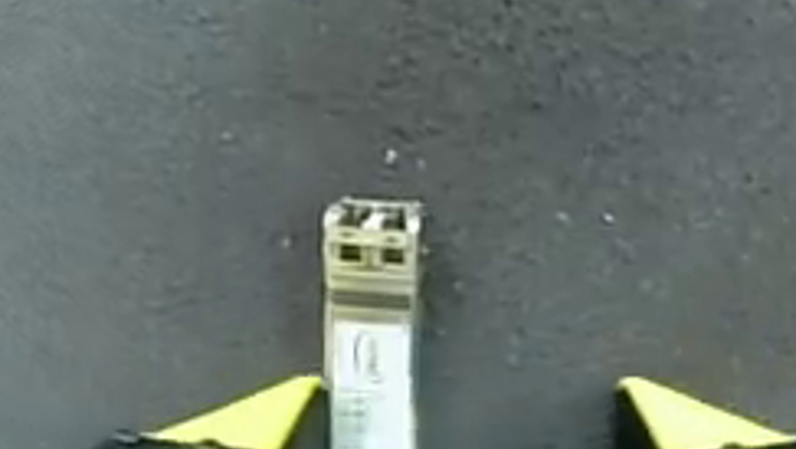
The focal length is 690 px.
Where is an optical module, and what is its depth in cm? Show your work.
Pixel: (371, 371)
Edges: (325, 365), (414, 365)
Size in the image = 414 - 325 = 89 px
True size ≈ 1.4 cm
Depth = focal length · true size / size in the image = 690 · 1.4 / 89 = 10.9 cm
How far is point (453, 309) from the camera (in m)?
0.108
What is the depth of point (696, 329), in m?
0.106
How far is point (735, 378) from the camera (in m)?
0.105
